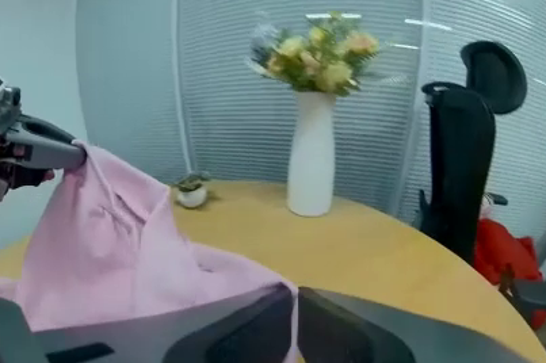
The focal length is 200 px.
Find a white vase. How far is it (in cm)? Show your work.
Location: (310, 163)
Edge pixels: (292, 154), (334, 154)
Apparent size = 334 - 292 = 42 px
Actual size ~ 7.9 cm
Depth = focal length * actual size / apparent size = 200 * 7.9 / 42 = 37.6 cm
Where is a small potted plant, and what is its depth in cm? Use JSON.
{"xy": [190, 187], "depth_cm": 39.8}
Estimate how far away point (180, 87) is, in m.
0.871
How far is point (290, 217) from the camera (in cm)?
39.5
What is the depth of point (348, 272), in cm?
26.8
